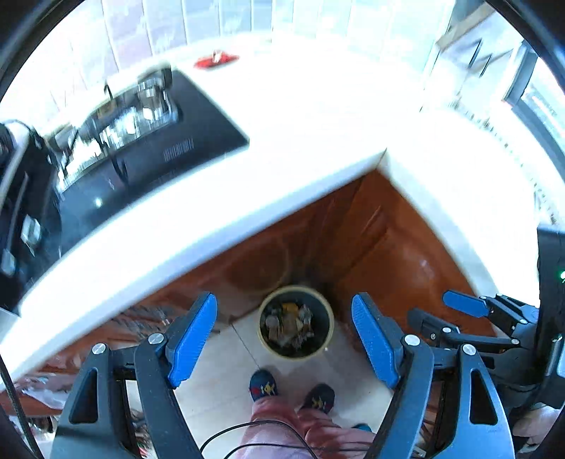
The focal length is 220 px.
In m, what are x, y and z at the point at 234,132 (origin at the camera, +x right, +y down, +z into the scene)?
(-0.056, -0.125, 0.233)

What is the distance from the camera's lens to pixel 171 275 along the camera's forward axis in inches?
7.76

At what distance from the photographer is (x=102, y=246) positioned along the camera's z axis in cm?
17.0

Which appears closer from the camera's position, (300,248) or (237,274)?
(237,274)

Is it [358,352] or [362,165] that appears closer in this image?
[362,165]

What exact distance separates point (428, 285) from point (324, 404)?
26.22 inches

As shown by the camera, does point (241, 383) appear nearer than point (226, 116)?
No

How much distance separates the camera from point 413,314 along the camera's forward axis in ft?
0.519

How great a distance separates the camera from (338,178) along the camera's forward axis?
241 millimetres

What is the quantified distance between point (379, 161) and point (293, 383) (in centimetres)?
85.0

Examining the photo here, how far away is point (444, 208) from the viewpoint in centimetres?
20.6

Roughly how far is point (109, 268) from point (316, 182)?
0.229m

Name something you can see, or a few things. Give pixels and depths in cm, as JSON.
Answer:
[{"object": "worktop", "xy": [300, 117], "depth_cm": 25.9}, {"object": "floor tiles", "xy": [219, 374], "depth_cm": 74.5}]

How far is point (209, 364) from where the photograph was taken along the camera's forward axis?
29.83 inches

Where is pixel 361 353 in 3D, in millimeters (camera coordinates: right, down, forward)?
(340, 492, 790)

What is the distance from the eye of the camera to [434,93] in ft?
0.953

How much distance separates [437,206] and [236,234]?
0.770ft

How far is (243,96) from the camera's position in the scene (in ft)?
0.929
